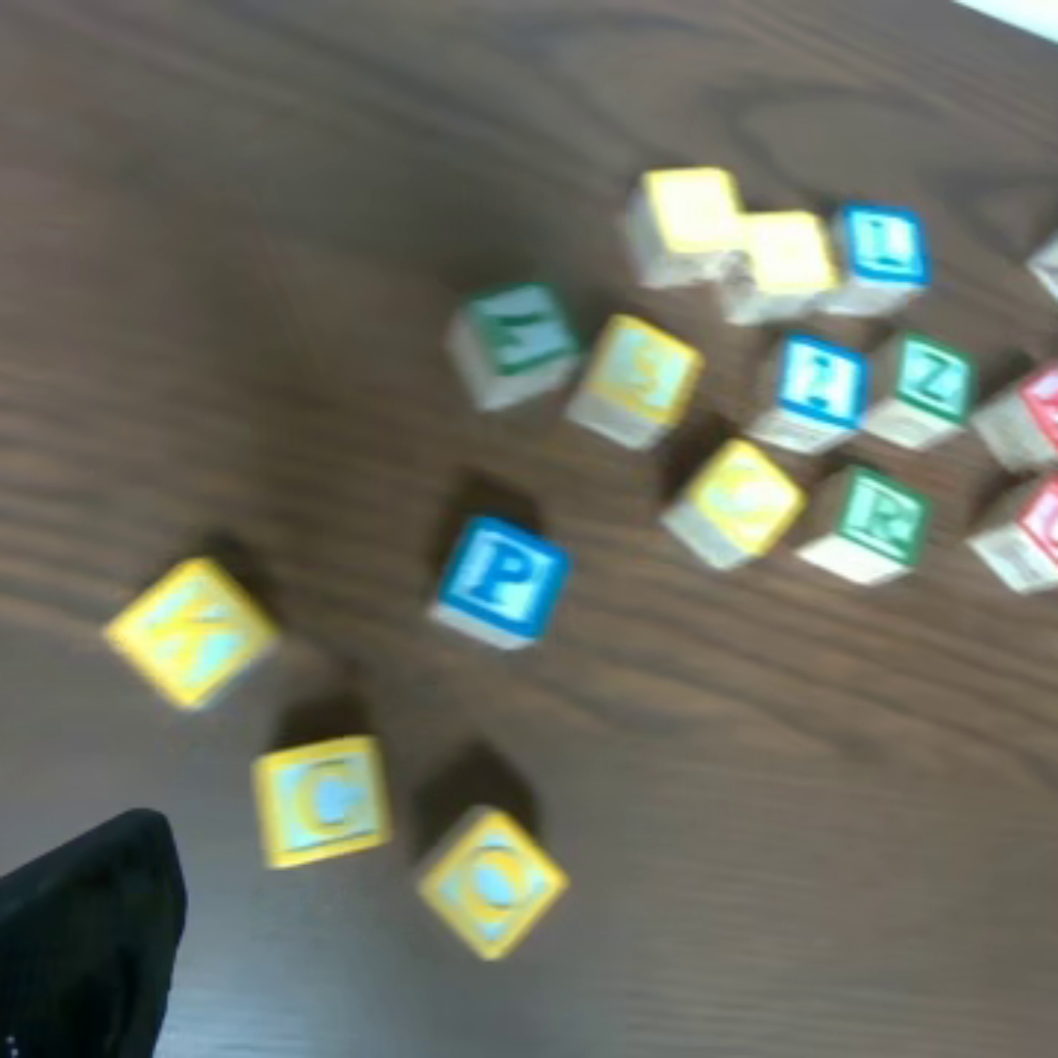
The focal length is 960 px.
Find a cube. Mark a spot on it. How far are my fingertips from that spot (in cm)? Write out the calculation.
Where the fingertips would meet: at (623, 867), depth ≈ 9.5 cm
Cube: at (192, 633), depth ≈ 25.6 cm
Ahead = object depth - fingertip depth = 25.6 - 9.5 = 16.1 cm
Right of the fingertips ≈ -11.8 cm
Down from the fingertips ≈ -0.6 cm
Straight-line distance = √(ahead² + right² + down²) = √(16.1² + (-11.8)² + (-0.6)²) = 20.0 cm
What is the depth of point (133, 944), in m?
0.088
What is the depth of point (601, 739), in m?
0.315
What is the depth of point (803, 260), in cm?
34.6
